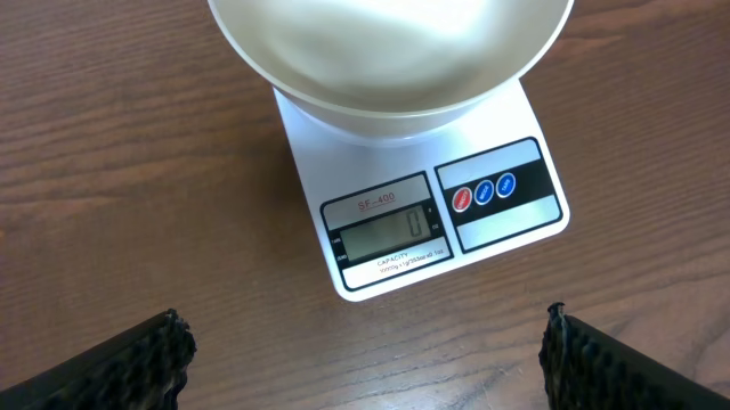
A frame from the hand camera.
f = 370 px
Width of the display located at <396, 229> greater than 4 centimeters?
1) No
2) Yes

1

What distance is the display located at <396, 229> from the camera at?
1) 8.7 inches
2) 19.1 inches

1

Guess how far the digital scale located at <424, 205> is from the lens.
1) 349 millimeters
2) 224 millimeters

2

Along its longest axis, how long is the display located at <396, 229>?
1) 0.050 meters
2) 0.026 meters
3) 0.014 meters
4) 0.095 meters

1

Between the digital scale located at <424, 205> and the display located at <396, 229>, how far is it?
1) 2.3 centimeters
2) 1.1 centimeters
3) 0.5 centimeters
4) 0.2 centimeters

1

